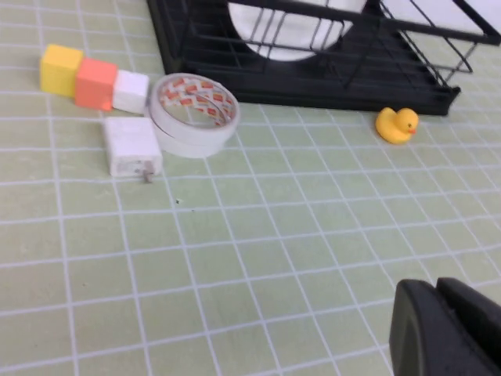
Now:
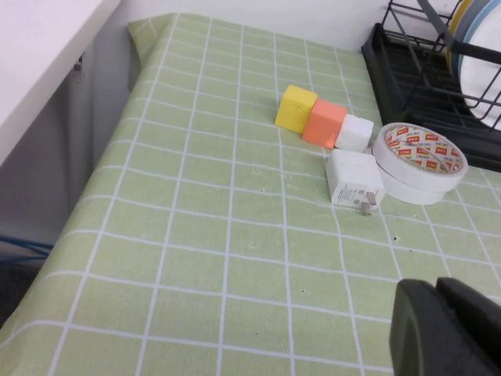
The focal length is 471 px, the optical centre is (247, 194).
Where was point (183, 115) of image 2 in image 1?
out of view
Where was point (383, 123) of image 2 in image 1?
[163, 69]
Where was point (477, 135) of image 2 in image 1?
[252, 75]
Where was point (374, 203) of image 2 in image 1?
[152, 172]
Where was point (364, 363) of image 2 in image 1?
[148, 340]
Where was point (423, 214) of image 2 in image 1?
[205, 168]
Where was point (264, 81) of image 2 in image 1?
[25, 35]
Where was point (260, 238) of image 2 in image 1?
[33, 237]
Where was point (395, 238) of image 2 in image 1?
[178, 201]
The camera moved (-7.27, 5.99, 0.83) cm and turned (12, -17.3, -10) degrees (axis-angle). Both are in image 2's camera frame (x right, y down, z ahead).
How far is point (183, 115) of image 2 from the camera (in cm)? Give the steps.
In image 1: out of view, so can't triangulate
Depth ≈ 50.8 cm
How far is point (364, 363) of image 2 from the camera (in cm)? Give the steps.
In image 1: (148, 340)
Lens distortion: small
With the camera's turn undone = (148, 340) rotated by (-12, 17.3, 10) degrees = (255, 443)
Shift in x = 255 − 364 = -109 px
Pixels from centre = 255 − 247 = 8 px
Depth = (focal length × move right − pixels from centre × move ahead) / shift = (471 × (-7.27) − 8 × 0.83) / (-109) = (-3424.17 − 6.64) / (-109) = -3430.81 / (-109) = 31.5 cm
